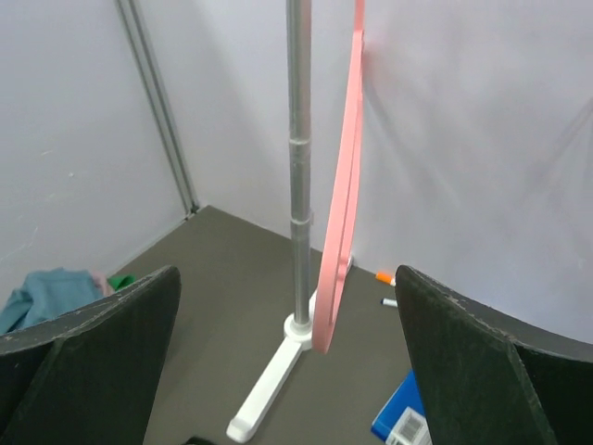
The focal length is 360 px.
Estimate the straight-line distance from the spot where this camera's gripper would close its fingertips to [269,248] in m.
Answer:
0.620

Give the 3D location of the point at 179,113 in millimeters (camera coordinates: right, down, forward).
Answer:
(-246, -235, 760)

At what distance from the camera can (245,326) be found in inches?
24.36

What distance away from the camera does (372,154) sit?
21.52 inches

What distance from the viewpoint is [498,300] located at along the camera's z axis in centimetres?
56.5

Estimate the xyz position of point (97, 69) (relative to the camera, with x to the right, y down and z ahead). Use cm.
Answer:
(-35.9, -28.3, 64.9)

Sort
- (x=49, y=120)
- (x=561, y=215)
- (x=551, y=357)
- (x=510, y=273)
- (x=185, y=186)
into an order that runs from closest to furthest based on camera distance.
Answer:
(x=551, y=357)
(x=561, y=215)
(x=510, y=273)
(x=49, y=120)
(x=185, y=186)

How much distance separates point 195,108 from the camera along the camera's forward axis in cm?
72.2

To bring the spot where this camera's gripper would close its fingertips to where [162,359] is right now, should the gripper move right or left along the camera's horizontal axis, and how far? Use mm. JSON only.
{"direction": "left", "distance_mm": 44}

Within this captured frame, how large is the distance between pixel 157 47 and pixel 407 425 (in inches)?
29.78

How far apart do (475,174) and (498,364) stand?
45.2 centimetres

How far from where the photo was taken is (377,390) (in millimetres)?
519

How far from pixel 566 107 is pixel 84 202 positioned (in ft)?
2.571

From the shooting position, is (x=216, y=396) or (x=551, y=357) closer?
(x=551, y=357)

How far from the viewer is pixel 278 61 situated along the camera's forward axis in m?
0.548

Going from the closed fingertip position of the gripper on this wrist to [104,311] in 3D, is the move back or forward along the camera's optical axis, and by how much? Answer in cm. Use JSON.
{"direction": "back", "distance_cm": 5.5}

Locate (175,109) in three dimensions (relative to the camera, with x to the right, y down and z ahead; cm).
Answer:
(-25.5, -24.4, 76.2)

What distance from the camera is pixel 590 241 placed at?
1.438 ft

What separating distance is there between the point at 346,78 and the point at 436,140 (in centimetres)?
14.8

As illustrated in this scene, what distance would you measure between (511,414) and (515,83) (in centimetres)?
42.1

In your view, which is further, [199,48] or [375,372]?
[199,48]

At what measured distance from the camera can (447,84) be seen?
43.1 cm

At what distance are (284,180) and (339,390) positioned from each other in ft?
1.232

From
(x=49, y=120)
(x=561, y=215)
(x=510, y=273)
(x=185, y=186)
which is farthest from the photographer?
(x=185, y=186)

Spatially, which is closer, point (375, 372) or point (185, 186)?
point (375, 372)

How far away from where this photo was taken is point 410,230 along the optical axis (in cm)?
58.9

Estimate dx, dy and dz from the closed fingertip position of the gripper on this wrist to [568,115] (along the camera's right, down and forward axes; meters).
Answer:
(0.292, -0.137, 0.231)
